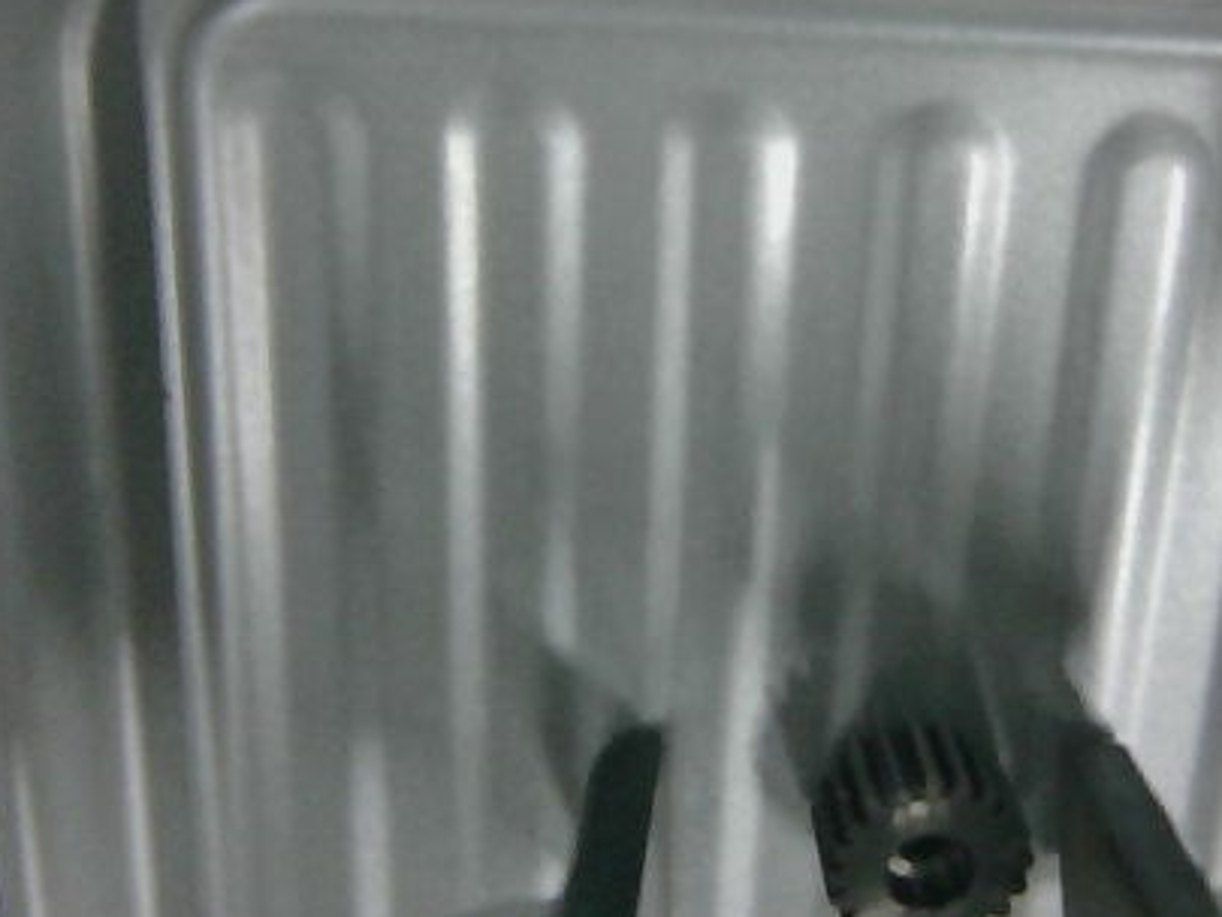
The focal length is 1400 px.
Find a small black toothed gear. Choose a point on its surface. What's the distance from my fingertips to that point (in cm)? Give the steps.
Where the fingertips would meet: pixel (866, 828), depth: about 16.0 cm
Small black toothed gear: pixel (915, 812), depth: about 14.7 cm
Forward = object depth - fingertip depth = 14.7 - 16.0 = -1.3 cm
Right of the fingertips: about 0.4 cm
Down from the fingertips: about -0.6 cm
Distance = sqrt(forward^2 + right^2 + down^2) = sqrt((-1.3)^2 + 0.4^2 + (-0.6)^2) = 1.5 cm
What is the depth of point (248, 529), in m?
0.148
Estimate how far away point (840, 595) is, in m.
0.153
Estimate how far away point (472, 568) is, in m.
0.150
